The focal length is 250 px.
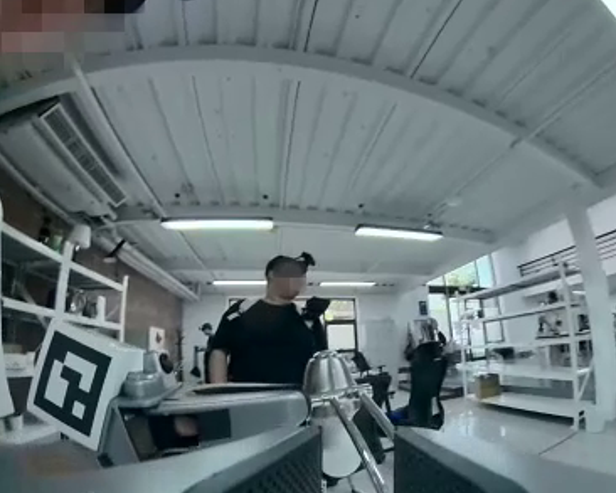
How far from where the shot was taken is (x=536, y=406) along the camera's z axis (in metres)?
1.935

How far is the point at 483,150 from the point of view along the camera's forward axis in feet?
6.940

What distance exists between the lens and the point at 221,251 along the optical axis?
4438 mm

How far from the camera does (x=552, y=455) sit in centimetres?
106.0

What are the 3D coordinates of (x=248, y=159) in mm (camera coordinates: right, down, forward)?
(-586, -854, 2522)

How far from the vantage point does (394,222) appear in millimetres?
3439

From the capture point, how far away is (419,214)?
3371 mm

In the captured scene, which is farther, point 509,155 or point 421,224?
point 421,224

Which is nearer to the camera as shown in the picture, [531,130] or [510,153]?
[531,130]

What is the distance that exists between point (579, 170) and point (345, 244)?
3362 mm

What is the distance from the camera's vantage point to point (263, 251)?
4498 mm

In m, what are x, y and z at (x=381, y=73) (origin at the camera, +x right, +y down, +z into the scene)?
(0.437, -1.184, 1.565)

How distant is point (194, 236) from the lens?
390.0cm

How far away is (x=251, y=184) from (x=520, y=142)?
264.4 centimetres

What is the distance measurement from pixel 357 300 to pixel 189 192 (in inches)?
134.28

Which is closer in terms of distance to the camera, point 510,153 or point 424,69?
point 424,69

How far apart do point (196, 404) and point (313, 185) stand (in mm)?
2870

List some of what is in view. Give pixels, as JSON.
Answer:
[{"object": "gooseneck", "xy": [367, 473]}]
